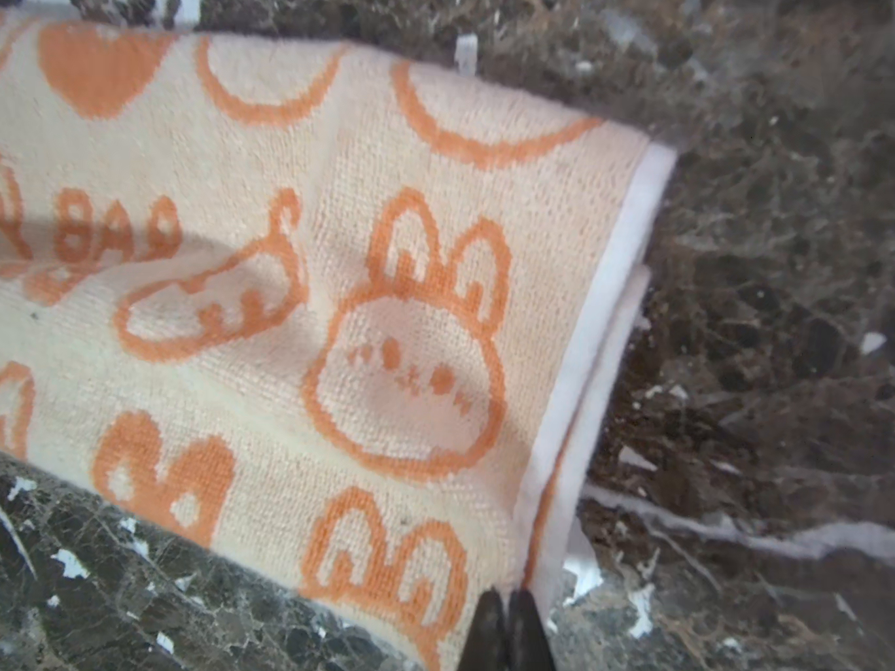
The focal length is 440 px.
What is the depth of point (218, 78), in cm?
11.2
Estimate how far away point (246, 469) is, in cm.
10.3
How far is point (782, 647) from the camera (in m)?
0.116
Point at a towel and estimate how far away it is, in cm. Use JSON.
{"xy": [265, 277], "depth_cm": 11.4}
